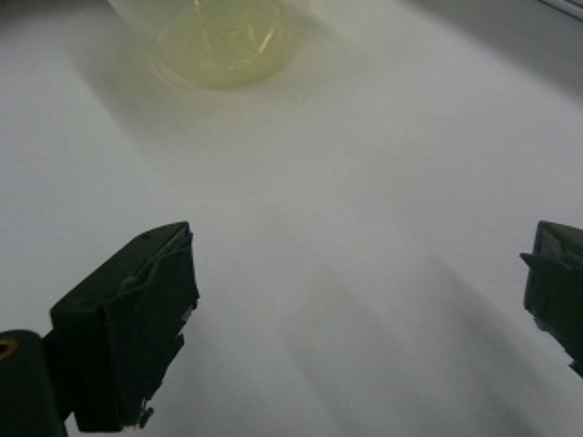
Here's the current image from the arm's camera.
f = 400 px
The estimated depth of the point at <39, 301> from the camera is 15.5 centimetres.
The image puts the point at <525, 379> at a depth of 10.9 centimetres.
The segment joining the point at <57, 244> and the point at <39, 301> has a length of 2.3 centimetres.
